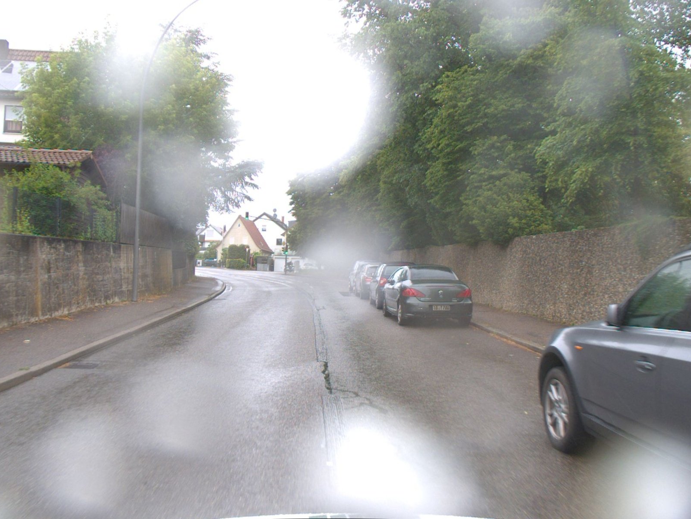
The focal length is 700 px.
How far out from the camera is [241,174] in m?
52.3

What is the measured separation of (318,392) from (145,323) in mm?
8944

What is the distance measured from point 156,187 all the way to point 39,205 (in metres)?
9.69

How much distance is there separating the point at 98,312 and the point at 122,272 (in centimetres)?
428

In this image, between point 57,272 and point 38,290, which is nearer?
point 38,290

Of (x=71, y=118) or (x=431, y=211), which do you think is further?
(x=431, y=211)

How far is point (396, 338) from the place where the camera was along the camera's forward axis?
13.9 m

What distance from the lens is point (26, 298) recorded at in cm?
1384

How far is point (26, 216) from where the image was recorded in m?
14.1

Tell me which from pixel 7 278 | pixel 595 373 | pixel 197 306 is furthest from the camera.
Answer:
pixel 197 306

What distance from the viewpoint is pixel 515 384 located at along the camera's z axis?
28.9ft

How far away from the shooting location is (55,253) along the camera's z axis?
15.6 m

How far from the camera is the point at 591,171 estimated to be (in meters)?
14.6

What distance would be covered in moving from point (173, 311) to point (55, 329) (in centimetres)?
567

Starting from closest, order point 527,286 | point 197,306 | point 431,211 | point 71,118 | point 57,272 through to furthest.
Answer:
point 57,272 → point 527,286 → point 197,306 → point 71,118 → point 431,211

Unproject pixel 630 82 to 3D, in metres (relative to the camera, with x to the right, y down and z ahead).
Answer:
(5.71, -3.38, 14.11)

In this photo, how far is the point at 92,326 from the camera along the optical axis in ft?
48.4

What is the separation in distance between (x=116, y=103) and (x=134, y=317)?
10504 mm

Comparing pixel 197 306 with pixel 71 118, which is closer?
pixel 197 306

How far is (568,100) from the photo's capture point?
1558cm

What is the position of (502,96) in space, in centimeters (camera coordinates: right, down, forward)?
(533, -526, 2380)

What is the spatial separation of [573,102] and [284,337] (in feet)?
26.0

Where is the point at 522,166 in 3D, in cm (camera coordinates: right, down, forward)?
(580, -290, 2296)
